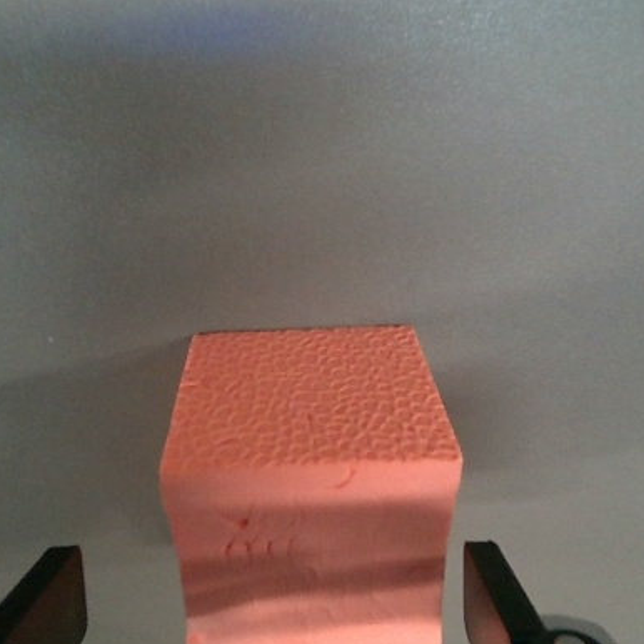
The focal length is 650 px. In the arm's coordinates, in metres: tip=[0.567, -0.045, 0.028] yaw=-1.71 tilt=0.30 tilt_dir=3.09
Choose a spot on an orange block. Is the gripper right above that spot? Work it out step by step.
Orange block: at (312, 493)
Where the gripper would land: (275, 556)
Gap right in the picture ~ 0.008 m
Gap up in the picture ~ 0.041 m
Picture right, in the arm's axes = (cos(yaw), sin(yaw)) = (cos(-1.71), sin(-1.71)) = (-0.139, -0.990)
Picture up, in the arm's axes = (-sin(yaw), cos(yaw)) = (0.990, -0.139)
Move = gap right * picture right + gap up * picture up = 0.008 * (-0.139, -0.990) + 0.041 * (0.990, -0.139) = (0.039, -0.014) m
Goal = tip + move = (0.567, -0.045) + (0.039, -0.014) = (0.606, -0.059) m
Distance to move = sqrt(0.039**2 + (-0.014)**2) = 0.041 m
Lined up (within 0.02 m)? 0.041 >= 0.02, so no
